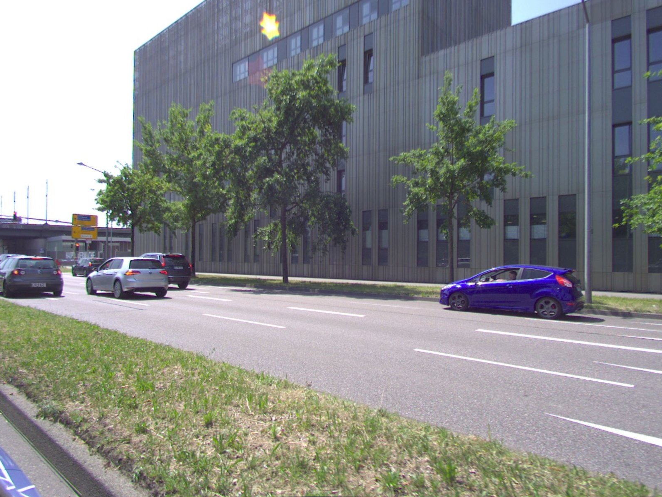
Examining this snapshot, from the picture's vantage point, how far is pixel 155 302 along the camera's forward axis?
13.8 metres

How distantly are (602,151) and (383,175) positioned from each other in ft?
39.8

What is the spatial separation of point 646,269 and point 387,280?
1327 cm

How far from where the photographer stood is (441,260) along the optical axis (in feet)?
81.2

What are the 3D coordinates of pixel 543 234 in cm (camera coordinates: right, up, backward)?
(1087, 68, -2141)

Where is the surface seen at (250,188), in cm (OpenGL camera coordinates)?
(-409, 296, -2080)

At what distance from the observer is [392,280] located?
26826 millimetres

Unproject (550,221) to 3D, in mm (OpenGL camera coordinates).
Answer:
(10988, 1332, -21054)

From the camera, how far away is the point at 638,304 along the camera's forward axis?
13761 millimetres

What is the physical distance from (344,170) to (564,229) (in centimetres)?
1446

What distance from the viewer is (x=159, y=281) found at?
1451 centimetres

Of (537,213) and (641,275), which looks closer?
(641,275)

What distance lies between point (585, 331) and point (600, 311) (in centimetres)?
210

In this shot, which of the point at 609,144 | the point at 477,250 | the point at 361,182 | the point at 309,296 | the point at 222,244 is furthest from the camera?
the point at 222,244

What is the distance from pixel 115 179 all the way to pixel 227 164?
686 inches

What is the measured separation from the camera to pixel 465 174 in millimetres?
15263

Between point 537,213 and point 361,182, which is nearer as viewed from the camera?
point 537,213

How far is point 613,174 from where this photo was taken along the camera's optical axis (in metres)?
19.5

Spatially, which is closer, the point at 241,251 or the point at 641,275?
the point at 641,275

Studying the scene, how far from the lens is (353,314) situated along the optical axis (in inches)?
442

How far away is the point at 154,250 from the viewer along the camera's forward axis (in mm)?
47473

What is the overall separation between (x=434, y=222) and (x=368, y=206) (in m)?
4.91

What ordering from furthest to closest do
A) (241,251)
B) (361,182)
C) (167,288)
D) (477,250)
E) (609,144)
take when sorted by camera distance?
(241,251) > (361,182) > (477,250) > (609,144) > (167,288)
